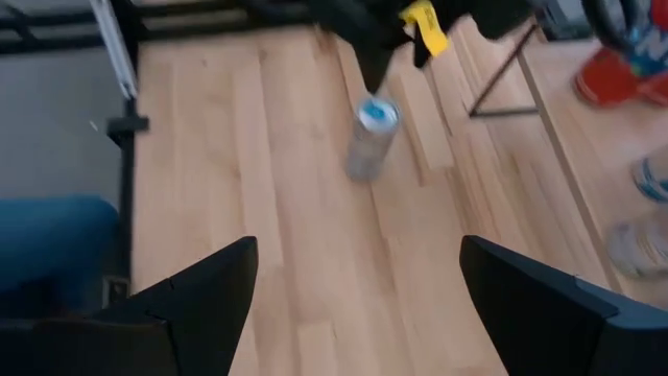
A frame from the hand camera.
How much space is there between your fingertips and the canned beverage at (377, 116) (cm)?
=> approx. 29.1cm
